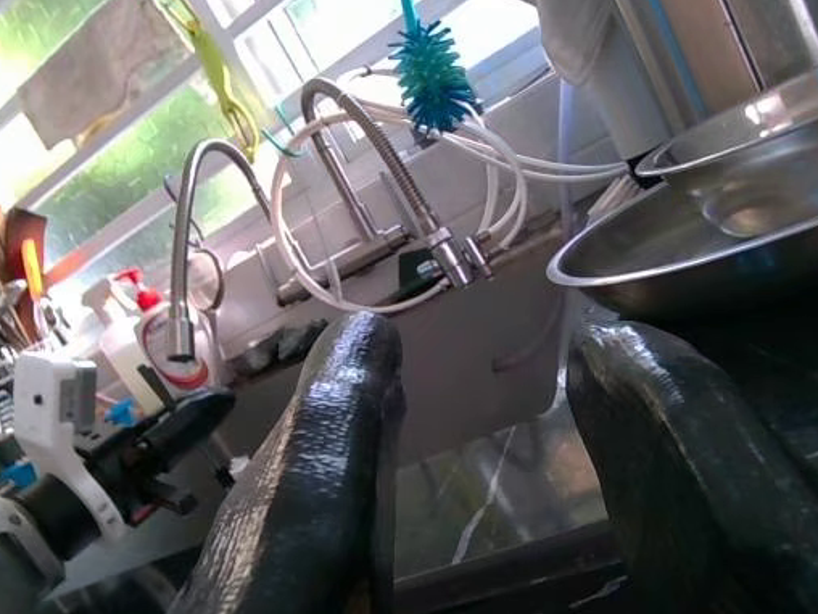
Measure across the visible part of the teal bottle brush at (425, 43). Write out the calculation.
True size ~ 5.2 cm
Endpoints: (391, 57), (450, 34)
Apparent size = sqrt((450 - 391)**2 + (57 - 34)**2) = 63 px
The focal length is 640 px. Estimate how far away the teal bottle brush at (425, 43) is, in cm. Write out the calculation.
Distance = focal length * true size / apparent size = 640 * 5.2 / 63 = 52.8 cm
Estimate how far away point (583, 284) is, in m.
0.245
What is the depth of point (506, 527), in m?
0.176
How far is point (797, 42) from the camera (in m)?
0.345
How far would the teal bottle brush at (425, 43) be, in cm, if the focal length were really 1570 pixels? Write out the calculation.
Distance = focal length * true size / apparent size = 1570 * 5.2 / 63 = 129.6 cm
